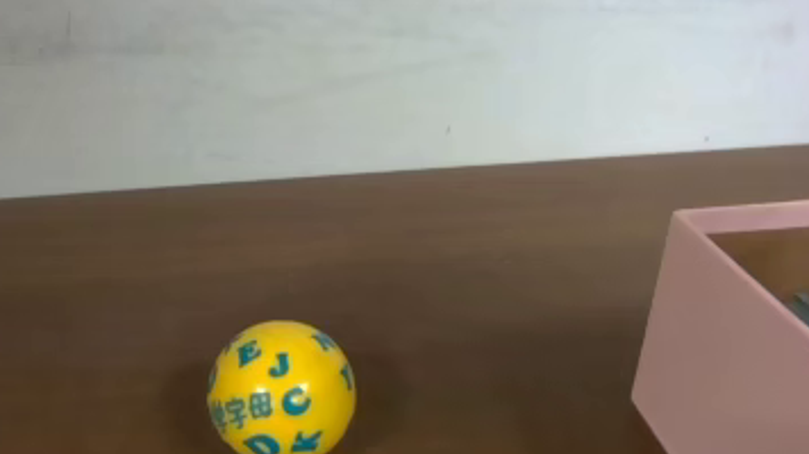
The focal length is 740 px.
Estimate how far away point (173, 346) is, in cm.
42.3
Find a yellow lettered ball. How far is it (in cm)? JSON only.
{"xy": [280, 384], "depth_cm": 32.0}
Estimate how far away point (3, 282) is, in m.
0.50
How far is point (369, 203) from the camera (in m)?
0.57
